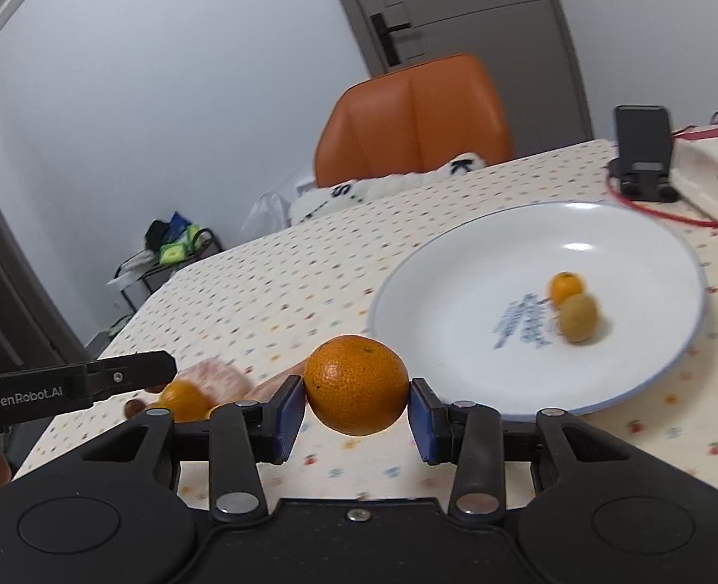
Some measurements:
Please tell me the depth of the spot at pixel <94, 152> as seen from the camera.
a) 182 centimetres
b) 103 centimetres
Answer:
a
Which has the larger depth value, the spot at pixel <99, 131> or the spot at pixel <98, 262>?
a) the spot at pixel <99, 131>
b) the spot at pixel <98, 262>
Answer:
b
please estimate depth for the spot at pixel <40, 133>
a) 176 centimetres
b) 52 centimetres
c) 95 centimetres
Answer:
a
